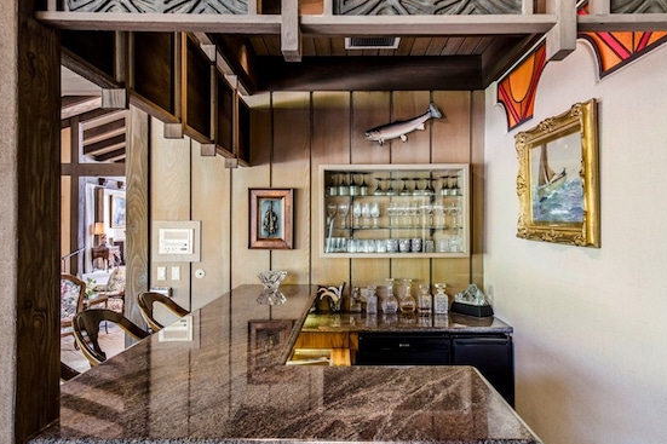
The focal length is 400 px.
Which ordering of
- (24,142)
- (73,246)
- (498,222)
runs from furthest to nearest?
1. (73,246)
2. (498,222)
3. (24,142)

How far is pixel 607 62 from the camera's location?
5.91ft

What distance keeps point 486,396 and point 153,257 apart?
117 inches

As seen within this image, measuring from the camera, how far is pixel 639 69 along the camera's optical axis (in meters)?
1.61

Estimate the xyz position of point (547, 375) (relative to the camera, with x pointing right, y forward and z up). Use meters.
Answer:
(1.26, 2.34, -0.91)

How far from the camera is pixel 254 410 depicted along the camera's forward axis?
3.36 ft

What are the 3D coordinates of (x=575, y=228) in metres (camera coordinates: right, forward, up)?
(1.21, 1.98, -0.03)

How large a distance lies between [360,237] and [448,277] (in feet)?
2.71

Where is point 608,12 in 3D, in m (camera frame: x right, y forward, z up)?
(0.64, 0.94, 0.49)

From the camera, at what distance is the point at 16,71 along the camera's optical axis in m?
0.93

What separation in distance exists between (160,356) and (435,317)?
2.24 meters

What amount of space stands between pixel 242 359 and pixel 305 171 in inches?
85.0

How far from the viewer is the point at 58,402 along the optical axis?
1023 mm

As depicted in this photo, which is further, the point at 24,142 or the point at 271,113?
the point at 271,113

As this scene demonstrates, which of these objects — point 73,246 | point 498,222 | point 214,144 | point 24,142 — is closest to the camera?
point 24,142

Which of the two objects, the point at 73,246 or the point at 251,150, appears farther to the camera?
the point at 73,246

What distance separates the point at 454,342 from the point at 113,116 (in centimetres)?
750

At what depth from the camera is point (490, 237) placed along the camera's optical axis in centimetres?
322

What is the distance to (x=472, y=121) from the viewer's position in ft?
11.1

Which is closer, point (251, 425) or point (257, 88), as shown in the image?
point (251, 425)

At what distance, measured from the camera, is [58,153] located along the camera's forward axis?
1.05m

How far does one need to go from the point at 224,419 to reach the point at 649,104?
1.85 meters

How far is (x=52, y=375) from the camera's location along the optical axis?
1.01 meters
